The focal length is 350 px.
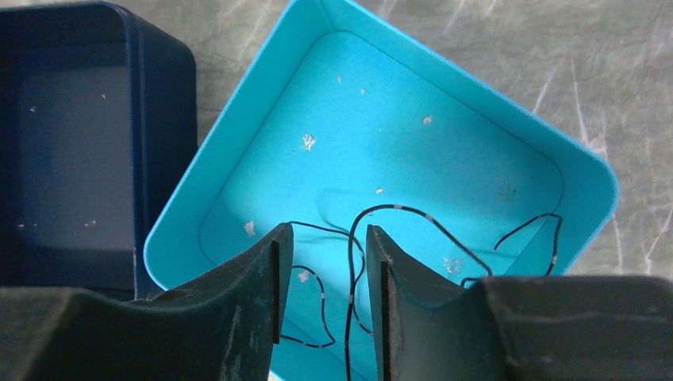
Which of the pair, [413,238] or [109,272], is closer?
[413,238]

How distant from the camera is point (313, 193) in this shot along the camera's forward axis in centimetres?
23.0

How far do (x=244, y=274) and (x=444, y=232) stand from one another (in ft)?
0.512

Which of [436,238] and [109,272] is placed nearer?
[436,238]

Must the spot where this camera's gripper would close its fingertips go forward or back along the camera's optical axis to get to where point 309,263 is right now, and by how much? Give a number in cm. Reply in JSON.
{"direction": "forward", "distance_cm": 8.4}

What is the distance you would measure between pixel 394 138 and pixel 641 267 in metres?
0.166

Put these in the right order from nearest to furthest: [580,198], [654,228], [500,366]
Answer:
[500,366] → [580,198] → [654,228]

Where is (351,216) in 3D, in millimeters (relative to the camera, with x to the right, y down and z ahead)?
(6, 18, 227)

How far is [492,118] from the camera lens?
0.202m

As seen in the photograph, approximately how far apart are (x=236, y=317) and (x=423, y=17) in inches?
8.24

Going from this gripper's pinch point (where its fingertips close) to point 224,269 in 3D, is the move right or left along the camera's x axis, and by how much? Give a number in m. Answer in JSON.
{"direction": "left", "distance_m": 0.027}

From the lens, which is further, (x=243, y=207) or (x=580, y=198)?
(x=243, y=207)

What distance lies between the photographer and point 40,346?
0.031m

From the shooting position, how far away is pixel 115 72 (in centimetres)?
25.0

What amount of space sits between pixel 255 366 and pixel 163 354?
0.045m

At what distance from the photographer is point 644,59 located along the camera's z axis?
19.7 centimetres

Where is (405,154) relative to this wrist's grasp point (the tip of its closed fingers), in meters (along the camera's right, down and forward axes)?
(0.045, -0.040, 0.070)

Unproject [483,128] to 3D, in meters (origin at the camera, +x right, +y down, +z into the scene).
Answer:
(0.086, -0.037, 0.210)

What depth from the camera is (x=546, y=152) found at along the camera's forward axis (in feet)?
0.638

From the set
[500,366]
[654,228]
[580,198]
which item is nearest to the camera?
[500,366]

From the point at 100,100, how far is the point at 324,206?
187 millimetres

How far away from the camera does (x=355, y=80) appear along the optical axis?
0.221 metres

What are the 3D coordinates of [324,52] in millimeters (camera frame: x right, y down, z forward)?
(-12, -88, 223)

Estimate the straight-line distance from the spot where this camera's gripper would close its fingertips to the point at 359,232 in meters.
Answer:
0.080

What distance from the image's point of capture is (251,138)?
0.231 metres

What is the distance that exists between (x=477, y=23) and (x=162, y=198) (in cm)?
22.0

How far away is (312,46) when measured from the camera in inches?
8.80
